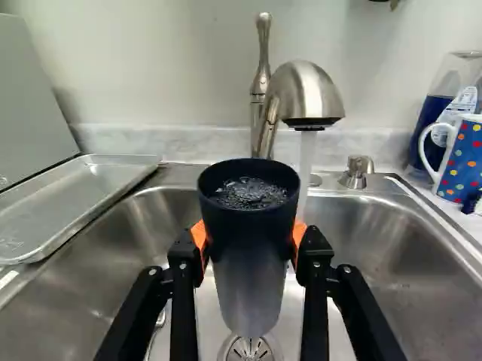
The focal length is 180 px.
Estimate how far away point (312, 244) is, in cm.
12.6
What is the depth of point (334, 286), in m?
0.115
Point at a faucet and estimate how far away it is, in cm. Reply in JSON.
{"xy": [300, 95], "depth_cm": 14.1}
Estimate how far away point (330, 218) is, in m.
0.370
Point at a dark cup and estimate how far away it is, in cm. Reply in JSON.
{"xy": [250, 241], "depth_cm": 10.1}
